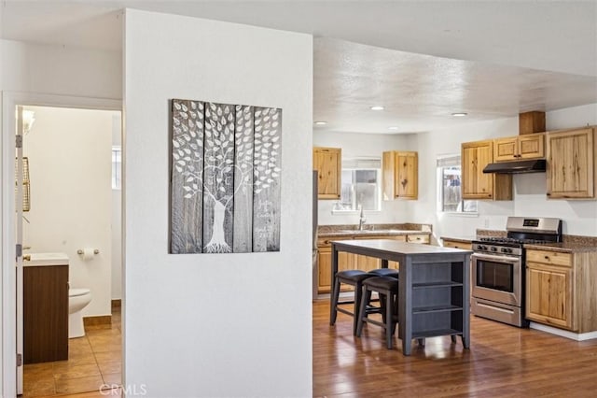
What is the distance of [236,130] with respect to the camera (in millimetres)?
3219

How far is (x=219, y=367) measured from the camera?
3.18 m

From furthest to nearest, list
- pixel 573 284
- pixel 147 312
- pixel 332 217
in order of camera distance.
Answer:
pixel 332 217 → pixel 573 284 → pixel 147 312

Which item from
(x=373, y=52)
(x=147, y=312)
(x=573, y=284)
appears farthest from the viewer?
(x=573, y=284)

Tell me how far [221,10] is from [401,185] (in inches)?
226

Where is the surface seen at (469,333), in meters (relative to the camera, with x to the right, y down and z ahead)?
(1.57, 1.23, 5.08)

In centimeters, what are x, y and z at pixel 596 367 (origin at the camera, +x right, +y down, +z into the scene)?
(241, 136, 447)

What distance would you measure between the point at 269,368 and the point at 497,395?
1658mm

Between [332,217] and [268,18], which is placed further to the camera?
[332,217]

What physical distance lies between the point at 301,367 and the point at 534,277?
330cm

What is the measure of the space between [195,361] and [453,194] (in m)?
5.52

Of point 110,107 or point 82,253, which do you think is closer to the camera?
point 110,107

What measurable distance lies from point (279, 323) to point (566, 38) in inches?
106

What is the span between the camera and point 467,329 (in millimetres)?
5039

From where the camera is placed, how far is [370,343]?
17.0ft

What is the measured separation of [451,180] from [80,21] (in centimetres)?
587

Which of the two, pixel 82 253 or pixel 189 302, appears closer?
pixel 189 302

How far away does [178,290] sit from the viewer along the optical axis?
3.09 metres

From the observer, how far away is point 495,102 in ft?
18.5

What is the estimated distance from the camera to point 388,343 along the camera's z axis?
495cm

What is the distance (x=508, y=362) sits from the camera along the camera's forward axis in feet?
15.0

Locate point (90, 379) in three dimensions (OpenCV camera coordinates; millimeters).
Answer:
(-1557, 1348, 4129)

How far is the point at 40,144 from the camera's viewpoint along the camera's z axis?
220 inches
